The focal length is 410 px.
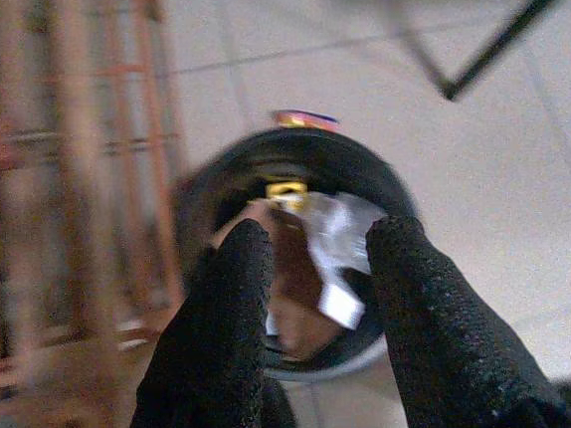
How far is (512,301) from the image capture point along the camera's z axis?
0.682 m

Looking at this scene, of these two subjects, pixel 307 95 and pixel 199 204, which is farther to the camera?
pixel 307 95

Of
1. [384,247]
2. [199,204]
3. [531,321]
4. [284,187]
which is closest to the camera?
[384,247]

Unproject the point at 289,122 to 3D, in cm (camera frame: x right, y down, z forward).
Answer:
(0.7, -15.0, 66.7)

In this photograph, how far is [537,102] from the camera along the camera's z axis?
75.8 centimetres

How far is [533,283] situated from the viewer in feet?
2.270

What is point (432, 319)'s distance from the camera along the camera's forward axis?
6.6cm

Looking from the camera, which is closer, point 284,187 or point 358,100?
point 284,187

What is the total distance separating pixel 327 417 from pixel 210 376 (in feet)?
2.053

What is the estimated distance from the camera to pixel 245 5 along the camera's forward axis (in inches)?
29.28

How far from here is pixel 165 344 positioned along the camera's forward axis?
69mm

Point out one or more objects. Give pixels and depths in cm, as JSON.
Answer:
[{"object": "bin", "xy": [387, 178], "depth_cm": 44.1}]

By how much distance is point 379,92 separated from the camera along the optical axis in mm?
728

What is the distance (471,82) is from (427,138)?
0.116 metres

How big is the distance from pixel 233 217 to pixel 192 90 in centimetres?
27.1

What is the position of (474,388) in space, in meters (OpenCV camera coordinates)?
(0.027, 0.025, 0.057)

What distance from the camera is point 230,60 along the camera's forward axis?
28.31 inches

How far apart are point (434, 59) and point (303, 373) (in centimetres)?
62.5
